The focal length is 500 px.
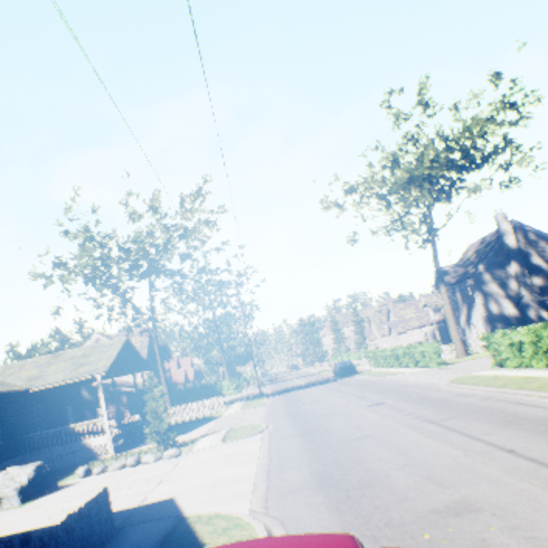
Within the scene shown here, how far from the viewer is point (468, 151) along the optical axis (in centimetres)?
4130

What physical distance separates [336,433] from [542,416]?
6512 mm

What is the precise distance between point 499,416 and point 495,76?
30.2 meters

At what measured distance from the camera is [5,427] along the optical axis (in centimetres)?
2475

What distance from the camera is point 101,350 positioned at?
1193 inches

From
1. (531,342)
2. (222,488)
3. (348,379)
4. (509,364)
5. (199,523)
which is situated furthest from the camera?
(348,379)

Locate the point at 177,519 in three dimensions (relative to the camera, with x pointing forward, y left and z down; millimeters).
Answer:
(10342, 2099, 5250)

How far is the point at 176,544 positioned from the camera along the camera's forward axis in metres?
8.72

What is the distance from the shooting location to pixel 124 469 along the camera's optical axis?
65.2 feet

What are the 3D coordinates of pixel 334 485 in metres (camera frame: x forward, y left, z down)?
(10.87, -1.25, 4.60)

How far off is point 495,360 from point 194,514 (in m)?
21.1

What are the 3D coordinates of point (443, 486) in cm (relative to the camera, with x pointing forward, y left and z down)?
(931, -301, 389)

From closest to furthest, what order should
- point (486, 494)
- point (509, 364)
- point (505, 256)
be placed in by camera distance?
point (486, 494)
point (509, 364)
point (505, 256)

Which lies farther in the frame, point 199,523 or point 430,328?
point 430,328

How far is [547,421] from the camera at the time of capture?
1291 centimetres

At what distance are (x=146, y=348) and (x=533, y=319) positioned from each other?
1637 inches

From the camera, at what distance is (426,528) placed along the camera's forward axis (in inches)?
296

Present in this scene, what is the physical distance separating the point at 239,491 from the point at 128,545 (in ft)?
11.2

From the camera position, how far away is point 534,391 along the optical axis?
17.0 meters

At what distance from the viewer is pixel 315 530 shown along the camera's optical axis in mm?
8390

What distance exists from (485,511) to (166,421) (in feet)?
59.1

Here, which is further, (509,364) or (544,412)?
(509,364)

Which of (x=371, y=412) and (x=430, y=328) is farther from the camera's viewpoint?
(x=430, y=328)
